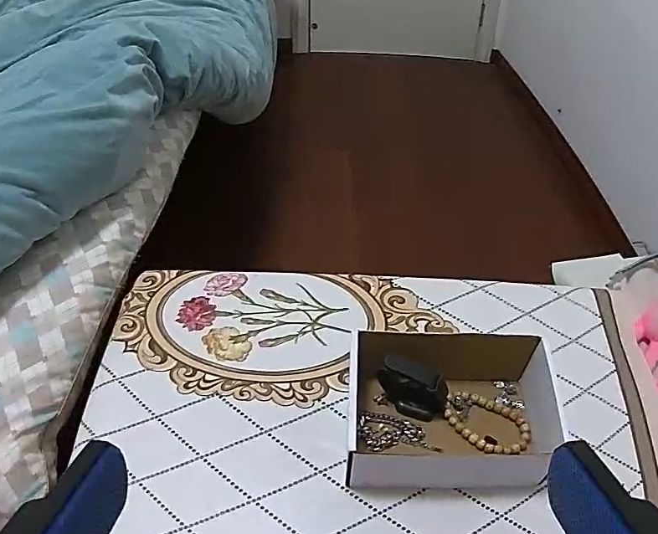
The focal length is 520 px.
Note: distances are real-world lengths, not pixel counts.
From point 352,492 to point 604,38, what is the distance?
1.44 meters

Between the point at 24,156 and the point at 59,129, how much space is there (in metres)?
0.06

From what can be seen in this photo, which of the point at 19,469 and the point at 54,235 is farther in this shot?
the point at 54,235

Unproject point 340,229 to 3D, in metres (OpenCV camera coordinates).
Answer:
(0.029, -0.096, 1.327)

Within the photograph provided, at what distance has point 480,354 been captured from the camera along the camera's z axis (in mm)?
461

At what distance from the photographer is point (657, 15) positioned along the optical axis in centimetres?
97.4

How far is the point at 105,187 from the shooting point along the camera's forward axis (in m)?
0.63

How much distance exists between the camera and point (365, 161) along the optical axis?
5.154ft

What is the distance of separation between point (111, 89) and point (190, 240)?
27.95 inches

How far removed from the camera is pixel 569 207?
57.04 inches

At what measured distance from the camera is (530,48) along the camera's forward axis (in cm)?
181.2

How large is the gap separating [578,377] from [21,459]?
1.877 ft

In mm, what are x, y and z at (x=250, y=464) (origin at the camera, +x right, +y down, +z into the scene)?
(-69, 172, 422)

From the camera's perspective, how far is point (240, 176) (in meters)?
1.50

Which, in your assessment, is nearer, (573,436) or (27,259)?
(573,436)

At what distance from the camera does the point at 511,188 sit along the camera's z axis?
1.50 meters

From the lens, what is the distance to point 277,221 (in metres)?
1.35

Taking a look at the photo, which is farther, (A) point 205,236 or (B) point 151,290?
(A) point 205,236

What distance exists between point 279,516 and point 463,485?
0.16m

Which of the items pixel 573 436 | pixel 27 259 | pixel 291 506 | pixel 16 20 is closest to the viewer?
pixel 291 506

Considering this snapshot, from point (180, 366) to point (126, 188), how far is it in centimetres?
32.8

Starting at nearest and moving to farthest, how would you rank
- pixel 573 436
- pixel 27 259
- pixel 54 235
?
pixel 573 436 → pixel 27 259 → pixel 54 235

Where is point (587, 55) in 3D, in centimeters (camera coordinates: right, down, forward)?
(80.0, -67.1, 136.8)
